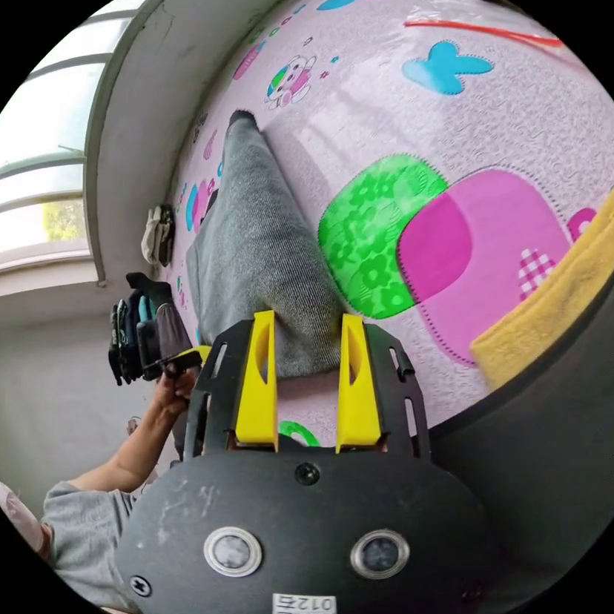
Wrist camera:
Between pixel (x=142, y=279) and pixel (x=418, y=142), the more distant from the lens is pixel (x=142, y=279).
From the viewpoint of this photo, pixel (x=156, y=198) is 88.6 cm away.
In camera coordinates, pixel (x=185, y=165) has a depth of 64.9 cm.
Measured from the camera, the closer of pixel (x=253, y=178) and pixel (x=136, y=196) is pixel (x=253, y=178).
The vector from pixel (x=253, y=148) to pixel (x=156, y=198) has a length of 108.9 cm.
